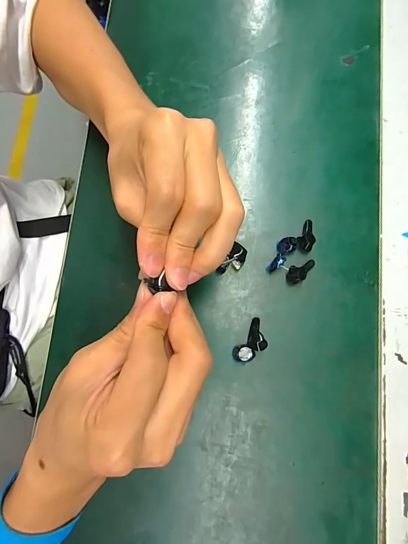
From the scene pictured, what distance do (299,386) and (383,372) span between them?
75 mm

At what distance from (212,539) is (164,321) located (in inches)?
8.47

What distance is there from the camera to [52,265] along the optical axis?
18.26 inches

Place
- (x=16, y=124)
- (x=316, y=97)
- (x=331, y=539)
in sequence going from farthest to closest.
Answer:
(x=16, y=124), (x=316, y=97), (x=331, y=539)

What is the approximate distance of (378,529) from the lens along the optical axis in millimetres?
265

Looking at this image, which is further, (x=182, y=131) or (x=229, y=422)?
(x=229, y=422)

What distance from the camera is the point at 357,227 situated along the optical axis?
0.313 metres

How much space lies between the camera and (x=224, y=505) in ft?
0.893

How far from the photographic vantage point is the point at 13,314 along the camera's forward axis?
0.432m

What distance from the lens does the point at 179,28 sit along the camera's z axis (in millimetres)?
371

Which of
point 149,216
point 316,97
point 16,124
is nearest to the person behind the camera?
point 149,216

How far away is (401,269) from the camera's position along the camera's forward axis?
1.000ft

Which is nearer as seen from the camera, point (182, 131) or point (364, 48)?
point (182, 131)

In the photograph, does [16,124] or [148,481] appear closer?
[148,481]

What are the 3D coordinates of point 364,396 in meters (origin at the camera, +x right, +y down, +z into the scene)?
(0.137, 0.107, 0.280)

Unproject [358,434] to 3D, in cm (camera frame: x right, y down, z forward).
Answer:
(13.1, 13.8, 27.7)

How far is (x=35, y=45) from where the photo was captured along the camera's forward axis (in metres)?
0.301

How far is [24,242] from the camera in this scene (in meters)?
0.442

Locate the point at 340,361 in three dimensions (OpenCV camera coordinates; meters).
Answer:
(0.120, 0.079, 0.286)

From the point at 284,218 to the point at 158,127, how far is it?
0.178m

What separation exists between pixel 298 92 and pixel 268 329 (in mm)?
246

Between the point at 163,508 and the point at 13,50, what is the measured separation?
416mm

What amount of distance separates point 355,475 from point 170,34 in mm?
481
